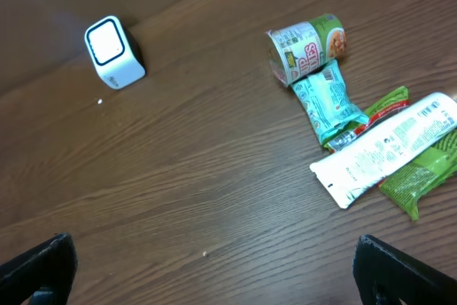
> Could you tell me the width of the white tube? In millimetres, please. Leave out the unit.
58
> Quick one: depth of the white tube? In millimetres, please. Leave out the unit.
385
